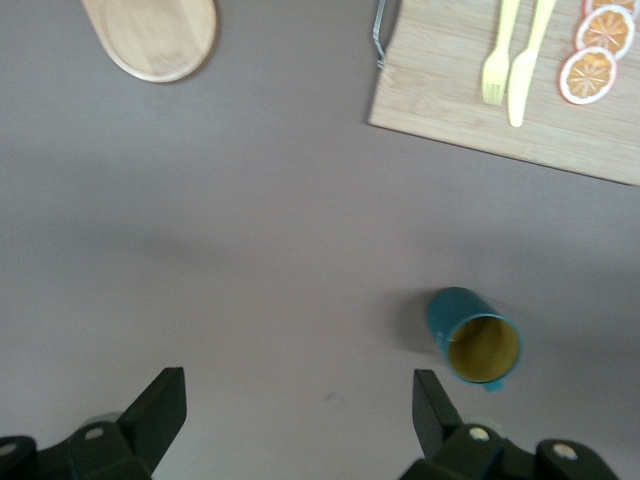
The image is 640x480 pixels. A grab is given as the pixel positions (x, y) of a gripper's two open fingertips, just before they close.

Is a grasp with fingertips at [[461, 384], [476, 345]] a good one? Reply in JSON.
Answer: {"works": true}

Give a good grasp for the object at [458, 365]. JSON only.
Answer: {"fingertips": [[443, 362], [510, 317]]}

